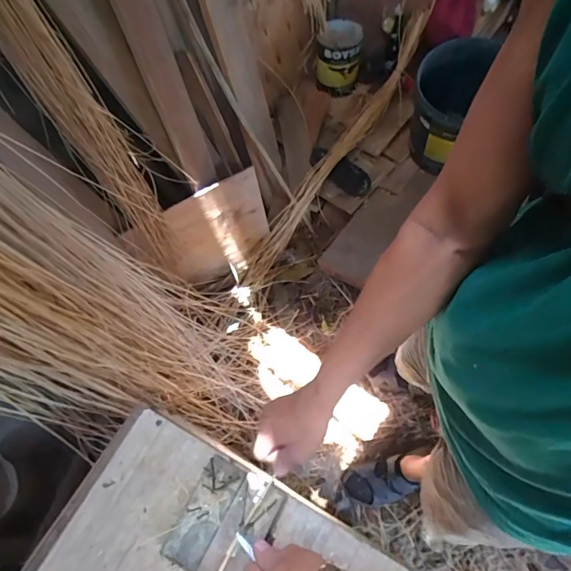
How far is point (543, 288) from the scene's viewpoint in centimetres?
26.1

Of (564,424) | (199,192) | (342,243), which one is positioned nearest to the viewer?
(564,424)

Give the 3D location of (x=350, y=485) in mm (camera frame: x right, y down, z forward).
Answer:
(182, 565, 1157)

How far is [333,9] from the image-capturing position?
4.527ft

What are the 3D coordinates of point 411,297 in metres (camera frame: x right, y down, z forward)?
(0.122, 0.011, 0.398)

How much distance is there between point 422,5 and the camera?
50.55 inches

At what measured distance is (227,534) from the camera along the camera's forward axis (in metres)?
0.500

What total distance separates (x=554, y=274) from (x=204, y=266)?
119.2 cm

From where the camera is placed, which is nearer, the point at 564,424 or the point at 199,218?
the point at 564,424

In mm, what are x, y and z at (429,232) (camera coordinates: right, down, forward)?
(131, -48, 373)

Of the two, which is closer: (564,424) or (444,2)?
(564,424)

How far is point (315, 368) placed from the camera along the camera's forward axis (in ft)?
4.383

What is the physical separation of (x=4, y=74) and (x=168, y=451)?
2.546 ft

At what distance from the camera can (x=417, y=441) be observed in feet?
3.974

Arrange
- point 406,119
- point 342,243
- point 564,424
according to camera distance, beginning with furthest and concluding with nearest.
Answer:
point 406,119, point 342,243, point 564,424

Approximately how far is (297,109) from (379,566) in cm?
138.7

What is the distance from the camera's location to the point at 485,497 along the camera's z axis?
0.479 m

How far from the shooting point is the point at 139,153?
1004mm

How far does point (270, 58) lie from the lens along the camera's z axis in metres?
1.275

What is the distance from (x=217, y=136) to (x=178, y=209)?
1.000ft

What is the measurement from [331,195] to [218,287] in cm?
49.8

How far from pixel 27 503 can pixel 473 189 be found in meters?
1.238
